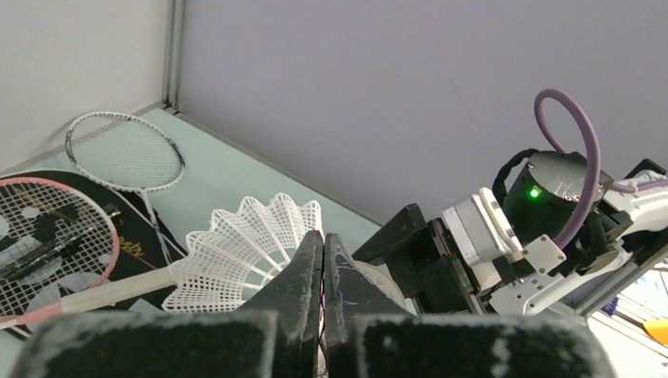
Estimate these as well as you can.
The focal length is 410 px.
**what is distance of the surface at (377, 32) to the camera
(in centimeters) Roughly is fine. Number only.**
73

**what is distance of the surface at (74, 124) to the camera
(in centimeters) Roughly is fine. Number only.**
74

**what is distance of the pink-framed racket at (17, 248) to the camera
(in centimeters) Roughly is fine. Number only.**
54

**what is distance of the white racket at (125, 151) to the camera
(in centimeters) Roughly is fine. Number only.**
77

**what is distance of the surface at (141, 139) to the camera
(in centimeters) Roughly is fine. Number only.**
81

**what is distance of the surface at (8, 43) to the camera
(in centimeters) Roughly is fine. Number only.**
58

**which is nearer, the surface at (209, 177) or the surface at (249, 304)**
surface at (249, 304)

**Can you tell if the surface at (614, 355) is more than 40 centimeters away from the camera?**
Yep.

